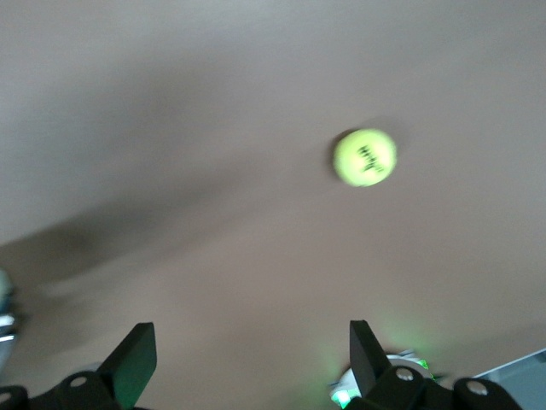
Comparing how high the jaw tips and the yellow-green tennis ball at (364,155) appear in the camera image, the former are lower.
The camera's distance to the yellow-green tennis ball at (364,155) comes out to 38 cm.
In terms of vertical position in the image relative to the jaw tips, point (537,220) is further up.
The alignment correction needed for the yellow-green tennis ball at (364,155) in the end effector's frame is 12 cm right and 9 cm up.
